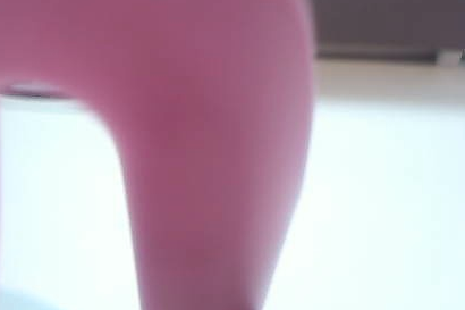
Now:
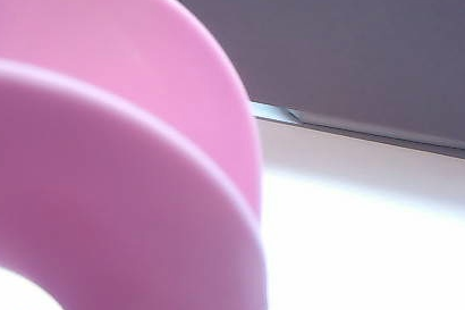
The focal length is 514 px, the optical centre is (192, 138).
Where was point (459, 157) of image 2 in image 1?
[396, 61]
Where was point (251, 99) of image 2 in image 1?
hidden
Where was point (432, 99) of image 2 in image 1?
[366, 8]
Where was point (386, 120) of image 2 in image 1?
[326, 35]
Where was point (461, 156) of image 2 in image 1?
[397, 60]
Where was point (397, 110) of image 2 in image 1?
[335, 23]
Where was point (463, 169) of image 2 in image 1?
[400, 71]
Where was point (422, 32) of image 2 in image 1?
out of view
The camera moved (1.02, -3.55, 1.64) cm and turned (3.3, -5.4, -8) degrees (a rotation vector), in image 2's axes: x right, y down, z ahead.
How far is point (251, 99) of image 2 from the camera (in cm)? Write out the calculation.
In image 1: hidden, so can't triangulate
Estimated depth ≈ 53.6 cm
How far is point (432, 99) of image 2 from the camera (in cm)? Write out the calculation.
In image 1: (366, 8)
Lens distortion: small
Corrected for the turn = (366, 8) rotated by (-3.3, 5.4, 8) degrees = (434, 64)
Disparity in y = 64 - 99 = -35 px
Pixels from centre = 64 - 138 = -74 px
Depth = (focal length · move down - pixels from centre · move ahead) / disparity = (514 · (-3.55) - (-74) · 1.64) / (-35) = (-1824.7 - (-121.36)) / (-35) = -1703.34 / (-35) = 48.7 cm
